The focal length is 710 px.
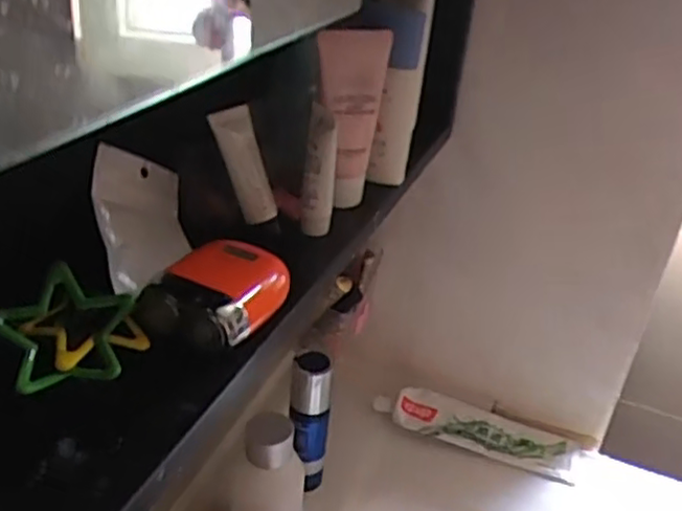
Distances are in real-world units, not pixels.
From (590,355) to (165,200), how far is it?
48.0 centimetres

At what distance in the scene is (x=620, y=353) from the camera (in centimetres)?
67.1

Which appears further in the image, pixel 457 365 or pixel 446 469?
pixel 457 365

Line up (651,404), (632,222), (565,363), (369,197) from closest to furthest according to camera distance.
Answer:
(369,197) → (632,222) → (565,363) → (651,404)

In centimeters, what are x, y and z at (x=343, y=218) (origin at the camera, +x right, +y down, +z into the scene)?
(0.2, -2.3, 43.0)

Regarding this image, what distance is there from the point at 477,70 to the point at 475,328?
0.264 m

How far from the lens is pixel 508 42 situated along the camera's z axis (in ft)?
1.864

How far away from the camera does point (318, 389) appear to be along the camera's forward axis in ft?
1.893

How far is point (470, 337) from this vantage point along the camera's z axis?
2.375 feet

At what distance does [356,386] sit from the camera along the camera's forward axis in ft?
2.412

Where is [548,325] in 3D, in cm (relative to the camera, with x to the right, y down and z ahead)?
(20.7, 6.9, 70.5)

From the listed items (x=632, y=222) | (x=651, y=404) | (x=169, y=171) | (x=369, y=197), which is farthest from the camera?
(x=651, y=404)

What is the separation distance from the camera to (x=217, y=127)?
368mm

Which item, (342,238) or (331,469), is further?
(331,469)

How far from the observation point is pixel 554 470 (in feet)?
2.211

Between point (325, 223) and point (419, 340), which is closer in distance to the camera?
point (325, 223)

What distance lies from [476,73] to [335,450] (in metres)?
0.361

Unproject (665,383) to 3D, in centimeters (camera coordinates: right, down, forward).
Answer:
(48.9, 19.3, 106.4)

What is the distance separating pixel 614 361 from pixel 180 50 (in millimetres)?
764

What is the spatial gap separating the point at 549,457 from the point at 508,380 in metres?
0.084

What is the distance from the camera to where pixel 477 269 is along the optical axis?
0.726 meters

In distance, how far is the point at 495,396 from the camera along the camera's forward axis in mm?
731

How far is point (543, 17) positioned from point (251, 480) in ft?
1.403
